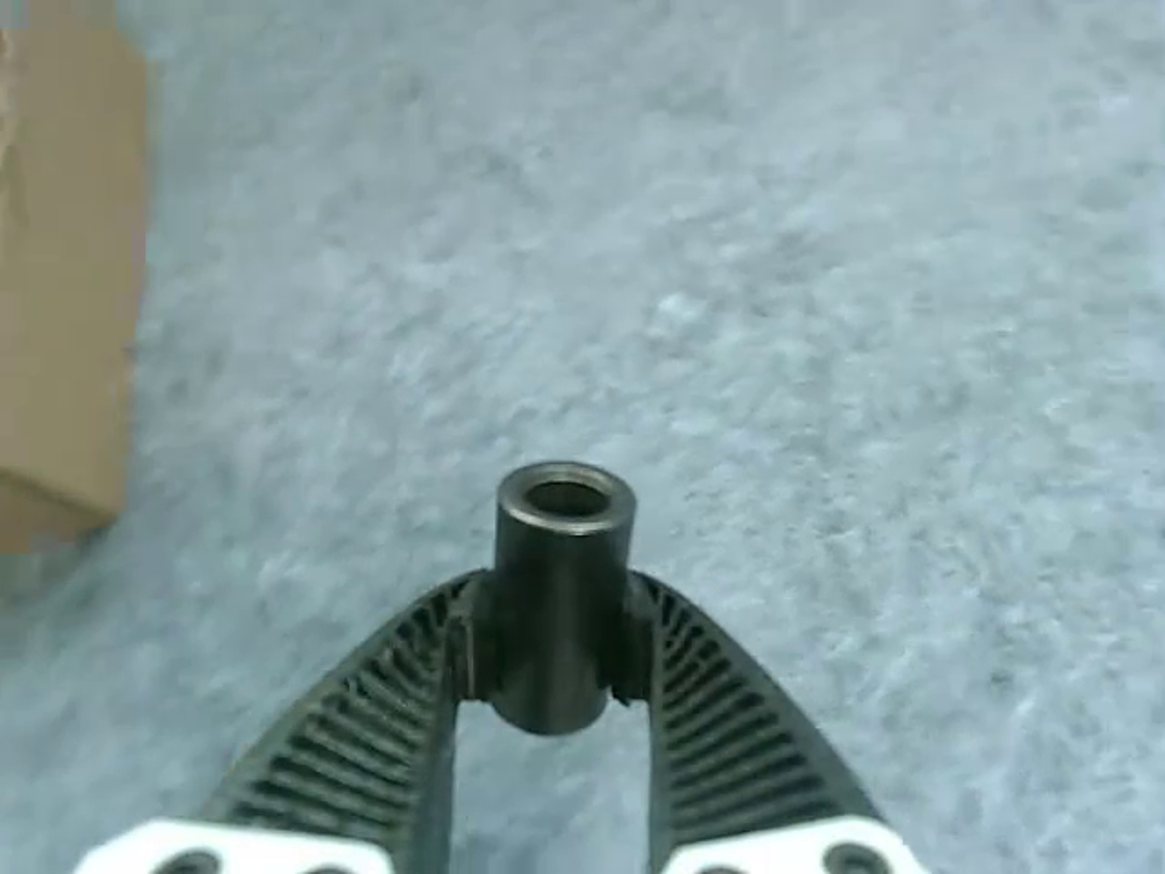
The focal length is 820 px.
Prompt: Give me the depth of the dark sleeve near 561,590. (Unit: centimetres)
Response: 10.8

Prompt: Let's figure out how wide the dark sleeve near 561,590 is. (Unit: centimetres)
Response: 2.1

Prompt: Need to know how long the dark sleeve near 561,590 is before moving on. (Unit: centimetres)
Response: 3.9

